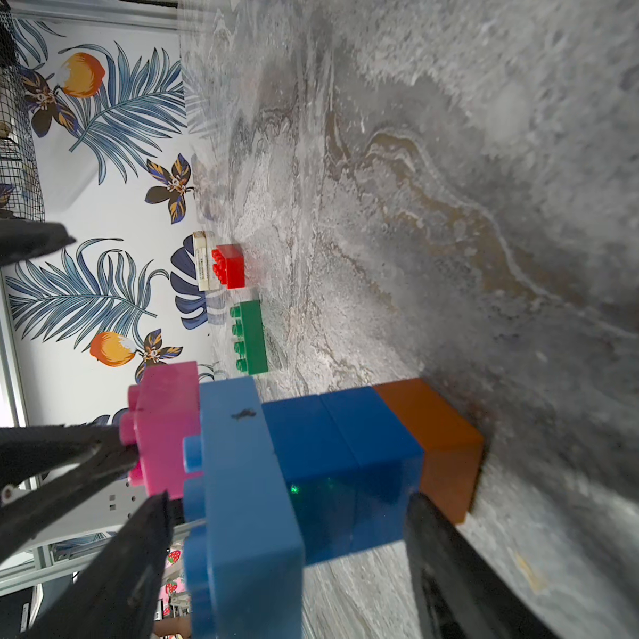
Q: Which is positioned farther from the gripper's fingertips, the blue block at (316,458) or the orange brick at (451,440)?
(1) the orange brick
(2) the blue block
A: (1) the orange brick
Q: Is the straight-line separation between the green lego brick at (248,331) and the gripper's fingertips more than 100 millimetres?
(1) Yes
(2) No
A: (1) Yes
